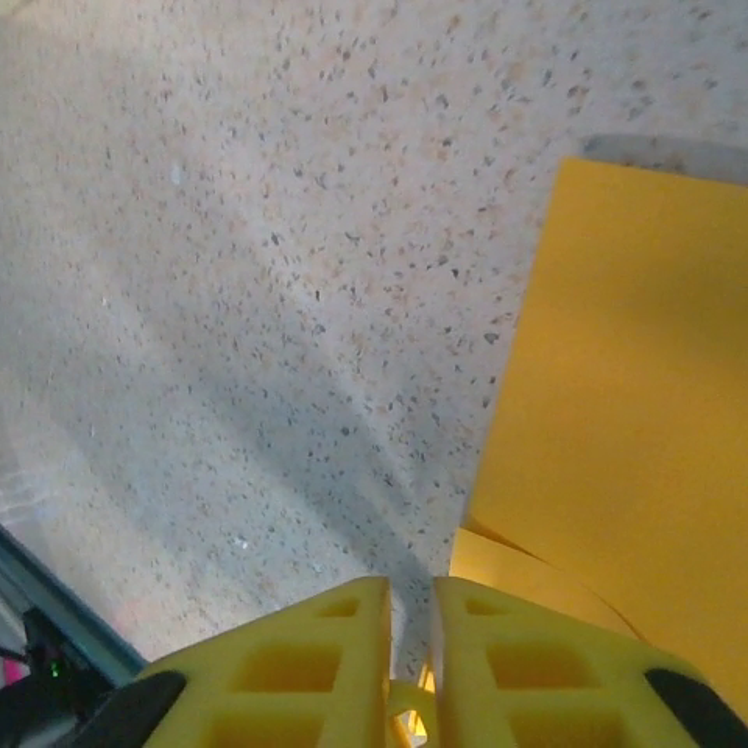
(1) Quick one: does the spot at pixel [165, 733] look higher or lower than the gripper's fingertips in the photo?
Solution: lower
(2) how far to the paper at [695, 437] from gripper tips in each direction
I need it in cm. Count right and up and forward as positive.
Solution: [6.2, 0.3, 4.5]
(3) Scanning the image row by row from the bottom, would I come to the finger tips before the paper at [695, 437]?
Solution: yes
